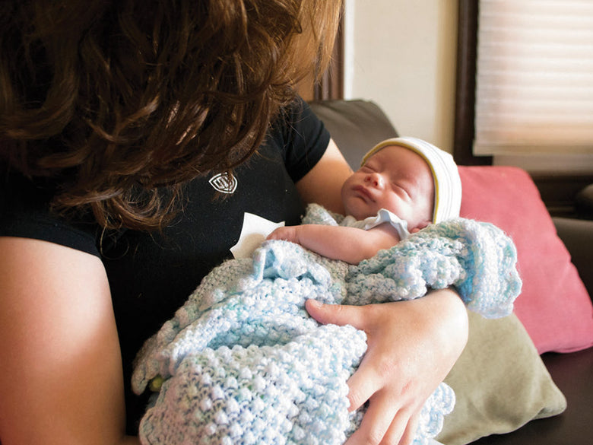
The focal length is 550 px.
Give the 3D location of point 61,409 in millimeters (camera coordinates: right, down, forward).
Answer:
(-258, 206, 598)

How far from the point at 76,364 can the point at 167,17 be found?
0.39 m

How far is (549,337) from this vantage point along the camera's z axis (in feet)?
4.54

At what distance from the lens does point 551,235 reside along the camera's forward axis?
1.49 meters

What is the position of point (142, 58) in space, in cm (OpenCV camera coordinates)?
(-16, -17, 58)

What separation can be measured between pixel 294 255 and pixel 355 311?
0.12 meters

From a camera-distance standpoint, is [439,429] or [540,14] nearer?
[439,429]

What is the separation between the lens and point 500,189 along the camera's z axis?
5.02 feet

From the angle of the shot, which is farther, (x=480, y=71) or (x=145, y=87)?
(x=480, y=71)

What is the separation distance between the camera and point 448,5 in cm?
219

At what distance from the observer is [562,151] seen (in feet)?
7.99

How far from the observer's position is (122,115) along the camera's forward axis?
573mm

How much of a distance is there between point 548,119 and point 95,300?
2.24m

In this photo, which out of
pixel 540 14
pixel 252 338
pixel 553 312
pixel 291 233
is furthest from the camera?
pixel 540 14

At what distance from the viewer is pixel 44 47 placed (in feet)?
1.90

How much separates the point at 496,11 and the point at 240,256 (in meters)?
1.86

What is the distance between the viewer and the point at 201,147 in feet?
2.14

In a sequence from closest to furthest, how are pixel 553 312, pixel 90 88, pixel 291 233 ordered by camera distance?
pixel 90 88 → pixel 291 233 → pixel 553 312

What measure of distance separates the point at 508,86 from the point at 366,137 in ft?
3.52

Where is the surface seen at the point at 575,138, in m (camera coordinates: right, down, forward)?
(1.20, -0.36, 2.42)

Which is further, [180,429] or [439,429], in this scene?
[439,429]

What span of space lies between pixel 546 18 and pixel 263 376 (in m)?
2.19

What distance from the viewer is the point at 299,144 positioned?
1052 mm
